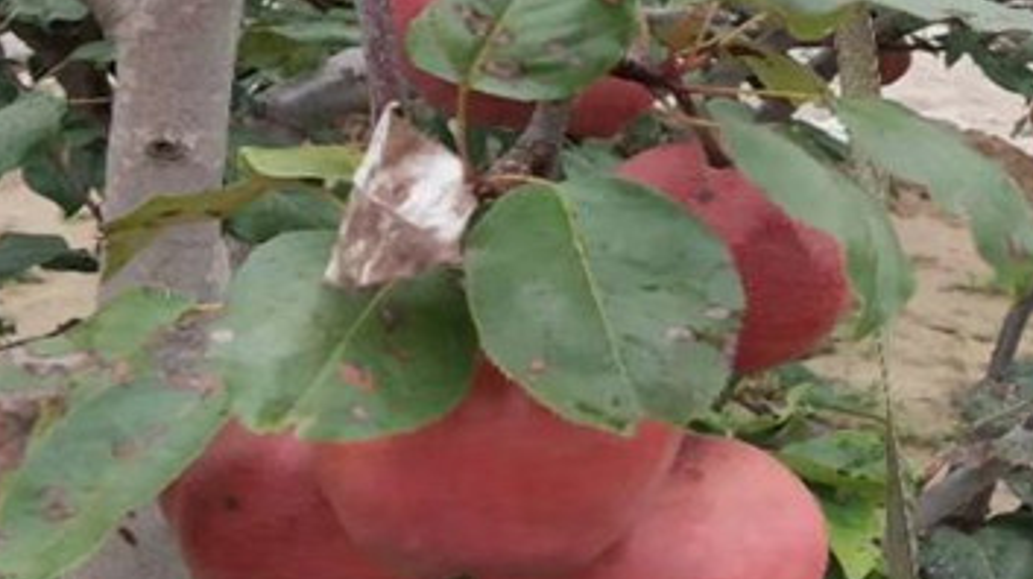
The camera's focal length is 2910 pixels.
What's the distance from my viewpoint to the red pear at [493, 486] in mm? Leave out the unit. 634
If you measured straight from the cluster of red pear at [545, 568] to the red pear at [493, 486] with a ruler, what would you get in mm? Leave out the unit. 37
At what distance from the camera does the tree trunk at [139, 562] appear in mm? Leave out the unit. 1024
What's the spatial distance between the tree trunk at [139, 562] and the surface at [636, 238] in mm? Leave out the unit. 469
Work out how far the surface at [636, 238] is from the camera's viewpoint. Use mm. Leave out the unit. 620
Estimate how far from the lens the cluster of red pear at [545, 568] is. Use mm. Leave out the unit. 662
In three-dimensional space, how far apart are the surface at [548, 223] and the surface at [662, 235] in mm? Leave out the unit. 27
